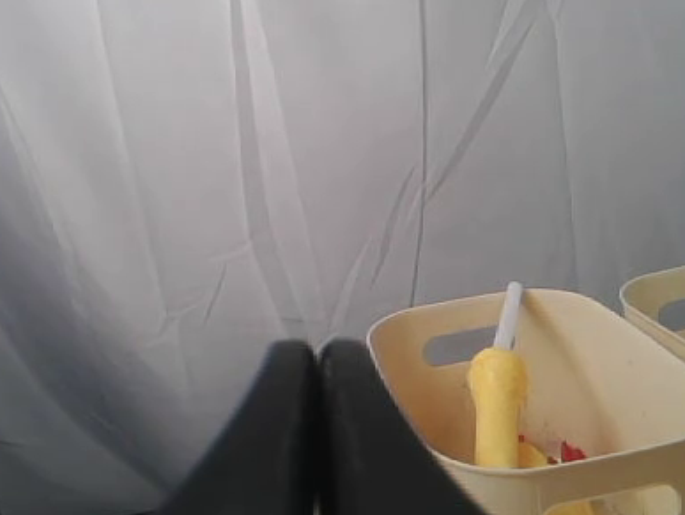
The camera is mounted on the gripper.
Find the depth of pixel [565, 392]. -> It's 720 mm away.
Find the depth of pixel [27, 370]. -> It's 945 mm away.
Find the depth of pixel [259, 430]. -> It's 92 mm away.
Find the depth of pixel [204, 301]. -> It's 856 mm away.
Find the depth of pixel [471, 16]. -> It's 787 mm away.
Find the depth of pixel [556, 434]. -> It's 739 mm away.
